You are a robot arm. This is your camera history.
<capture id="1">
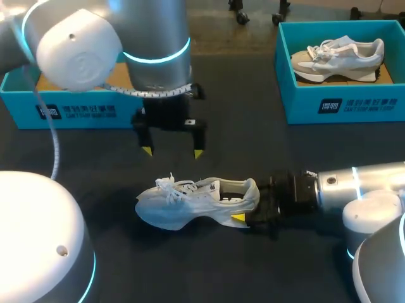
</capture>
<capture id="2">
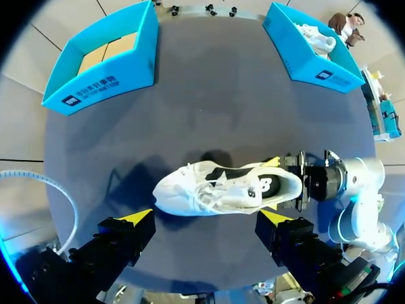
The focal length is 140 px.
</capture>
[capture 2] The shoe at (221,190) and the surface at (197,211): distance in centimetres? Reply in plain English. My estimate is 5.7 cm.
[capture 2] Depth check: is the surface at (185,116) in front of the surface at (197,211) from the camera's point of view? No.
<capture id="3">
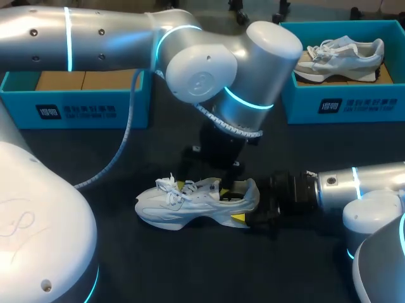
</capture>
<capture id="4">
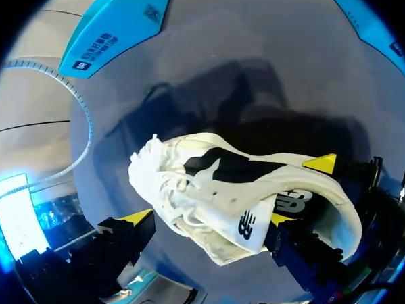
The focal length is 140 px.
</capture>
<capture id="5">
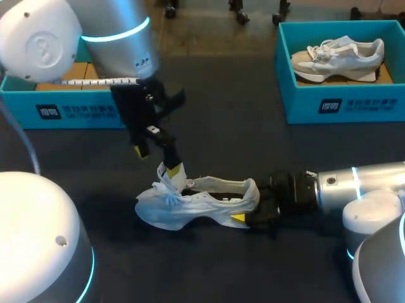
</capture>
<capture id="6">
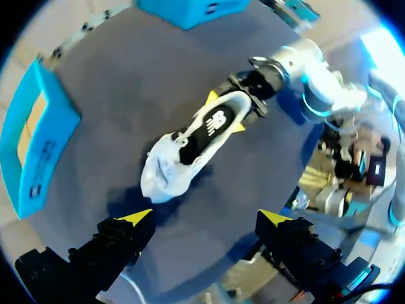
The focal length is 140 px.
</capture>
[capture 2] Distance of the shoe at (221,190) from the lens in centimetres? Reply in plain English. The shoe at (221,190) sits about 22.9 cm away.
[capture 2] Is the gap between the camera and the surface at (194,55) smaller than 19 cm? No.
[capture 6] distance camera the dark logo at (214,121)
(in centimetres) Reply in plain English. Its depth is about 31.6 cm.
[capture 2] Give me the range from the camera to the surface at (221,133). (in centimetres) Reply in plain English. Close to 32.9 cm.
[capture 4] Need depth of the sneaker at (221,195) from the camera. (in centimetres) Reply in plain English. Maybe 9.6 cm.
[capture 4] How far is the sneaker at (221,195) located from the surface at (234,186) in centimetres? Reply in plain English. Around 1.2 cm.
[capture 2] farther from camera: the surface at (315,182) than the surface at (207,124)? No.
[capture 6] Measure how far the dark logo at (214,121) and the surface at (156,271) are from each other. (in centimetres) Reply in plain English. 46.6 cm
